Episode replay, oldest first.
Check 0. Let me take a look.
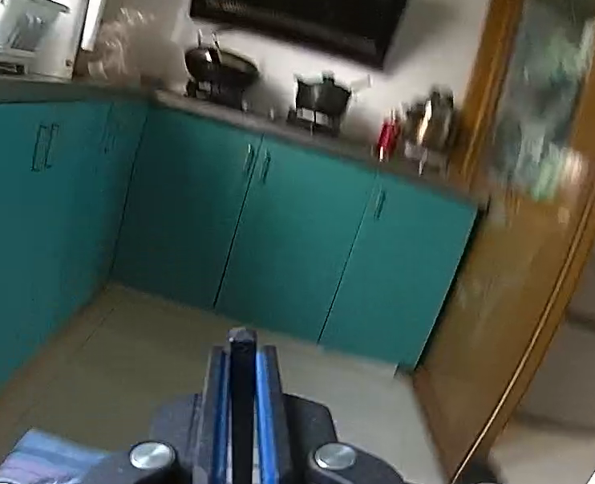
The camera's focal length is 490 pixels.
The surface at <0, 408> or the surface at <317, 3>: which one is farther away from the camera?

The surface at <317, 3> lies farther out.

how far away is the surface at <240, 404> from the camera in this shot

0.11 m.

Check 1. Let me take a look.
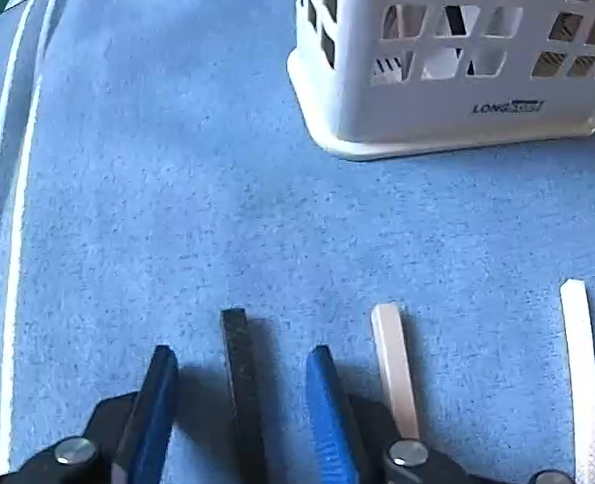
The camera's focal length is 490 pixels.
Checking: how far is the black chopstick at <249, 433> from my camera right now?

0.12 m.

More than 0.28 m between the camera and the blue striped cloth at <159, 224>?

Nope

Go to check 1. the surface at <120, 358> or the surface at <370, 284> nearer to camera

The surface at <120, 358>, by the look of it.

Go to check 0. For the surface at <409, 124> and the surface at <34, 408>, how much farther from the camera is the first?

Roughly 1.03 m farther from the camera.

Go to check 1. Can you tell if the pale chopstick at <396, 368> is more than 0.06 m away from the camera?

Yep

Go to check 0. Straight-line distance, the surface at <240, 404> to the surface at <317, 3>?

The distance is about 2.07 m.

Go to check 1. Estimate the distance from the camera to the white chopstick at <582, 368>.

Depth: 0.13 m.

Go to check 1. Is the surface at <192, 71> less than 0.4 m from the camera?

Yep

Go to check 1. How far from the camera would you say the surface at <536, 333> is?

The surface at <536, 333> sits about 0.14 m away.

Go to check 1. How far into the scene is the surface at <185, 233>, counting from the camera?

The surface at <185, 233> sits about 0.15 m away.

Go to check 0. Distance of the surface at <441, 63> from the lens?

2.14 m, roughly.

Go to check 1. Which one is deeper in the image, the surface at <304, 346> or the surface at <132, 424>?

The surface at <304, 346> lies farther out.

